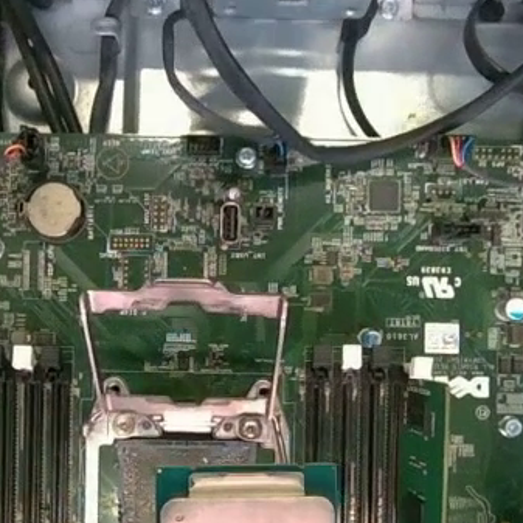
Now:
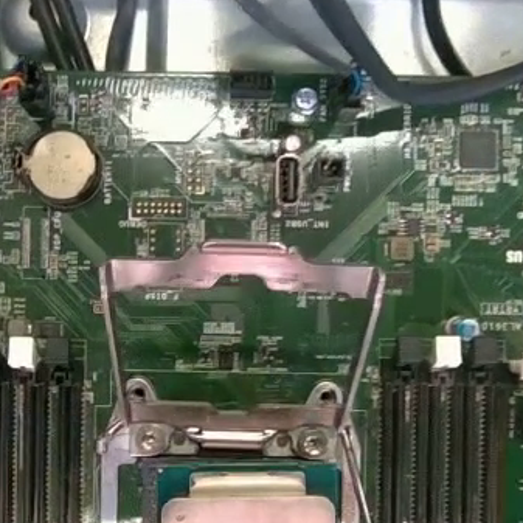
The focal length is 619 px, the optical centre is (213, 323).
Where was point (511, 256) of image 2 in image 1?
[410, 281]
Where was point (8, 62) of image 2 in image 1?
[11, 124]
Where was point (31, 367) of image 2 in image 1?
[30, 368]
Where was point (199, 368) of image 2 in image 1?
[162, 369]
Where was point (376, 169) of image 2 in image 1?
[303, 212]
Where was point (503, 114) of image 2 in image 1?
[404, 167]
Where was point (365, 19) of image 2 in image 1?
[299, 88]
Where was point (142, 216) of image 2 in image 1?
[117, 249]
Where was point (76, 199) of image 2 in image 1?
[66, 236]
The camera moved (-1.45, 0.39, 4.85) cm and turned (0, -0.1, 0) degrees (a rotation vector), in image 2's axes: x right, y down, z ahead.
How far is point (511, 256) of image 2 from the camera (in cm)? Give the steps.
Same point in image 1: (410, 281)
Lens distortion: small
Without the rotation = (410, 281) rotated by (0, 0.1, 0) degrees = (411, 281)
Parallax in x = 411 − 511 = -100 px
Pixels from centre = 411 − 213 = 198 px
Depth = (focal length × move right − pixels from centre × move ahead) ÷ parallax = (619 × (-1.45) − 198 × 4.85) ÷ (-100) = (-897.55 − 960.3) ÷ (-100) = -1857.85 ÷ (-100) = 18.6 cm
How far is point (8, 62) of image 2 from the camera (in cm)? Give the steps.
Same point in image 1: (11, 124)
Lens distortion: small
Without the rotation = (11, 124) rotated by (0, 0.1, 0) degrees = (12, 124)
Parallax in y = 124 − 62 = 62 px
Pixels from centre = 124 − 323 = -199 px
Depth = (focal length × move down − pixels from centre × move ahead) ÷ parallax = (619 × 0.39 − (-199) × 4.85) ÷ 62 = (241.41 − (-965.15)) ÷ 62 = 1206.56 ÷ 62 = 19.5 cm
